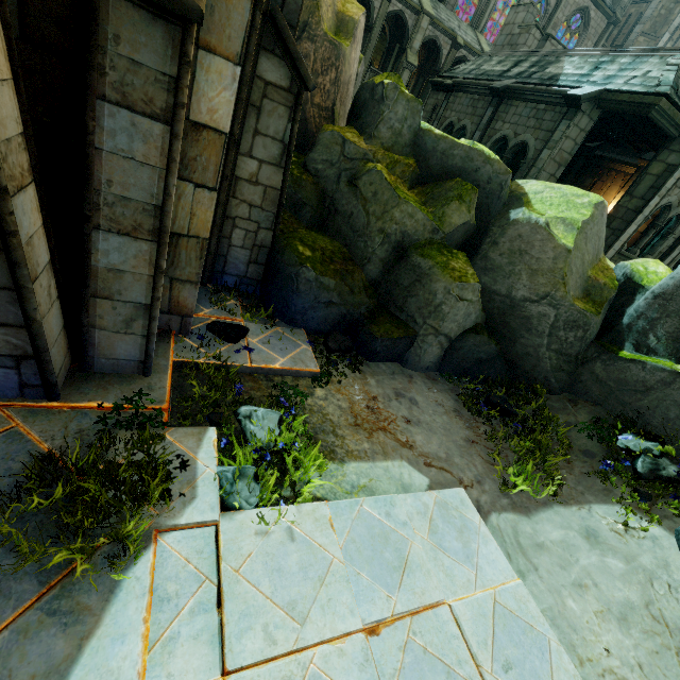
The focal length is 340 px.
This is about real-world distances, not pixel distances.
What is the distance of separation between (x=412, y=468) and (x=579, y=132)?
1257cm

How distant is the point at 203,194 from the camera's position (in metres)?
4.04

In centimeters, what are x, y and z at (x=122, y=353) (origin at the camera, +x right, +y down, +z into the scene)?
(-251, 15, 393)

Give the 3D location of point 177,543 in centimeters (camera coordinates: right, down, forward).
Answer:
(-139, 175, 292)

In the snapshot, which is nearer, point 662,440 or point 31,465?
point 31,465

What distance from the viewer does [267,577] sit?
2.93 metres

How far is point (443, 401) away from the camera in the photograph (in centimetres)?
662

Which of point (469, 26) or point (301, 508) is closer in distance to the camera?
point (301, 508)

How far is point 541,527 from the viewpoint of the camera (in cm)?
479

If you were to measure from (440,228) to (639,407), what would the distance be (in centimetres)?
470

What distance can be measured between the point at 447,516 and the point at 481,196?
20.4ft

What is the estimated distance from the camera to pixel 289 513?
3451 millimetres

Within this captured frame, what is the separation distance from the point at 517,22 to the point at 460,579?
70.5 feet

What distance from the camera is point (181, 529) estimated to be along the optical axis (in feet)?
9.85

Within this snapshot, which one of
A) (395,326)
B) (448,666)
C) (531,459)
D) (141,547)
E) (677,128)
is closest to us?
(141,547)

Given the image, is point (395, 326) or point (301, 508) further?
point (395, 326)

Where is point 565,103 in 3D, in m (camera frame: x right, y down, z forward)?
(7.43, -7.78, 11.20)

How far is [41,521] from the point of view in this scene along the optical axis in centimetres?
266

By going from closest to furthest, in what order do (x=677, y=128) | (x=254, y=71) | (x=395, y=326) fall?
(x=254, y=71) → (x=395, y=326) → (x=677, y=128)

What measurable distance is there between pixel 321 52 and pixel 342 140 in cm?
207

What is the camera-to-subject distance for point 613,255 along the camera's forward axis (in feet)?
38.6

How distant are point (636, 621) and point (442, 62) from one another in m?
32.0

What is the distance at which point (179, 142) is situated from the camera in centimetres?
307
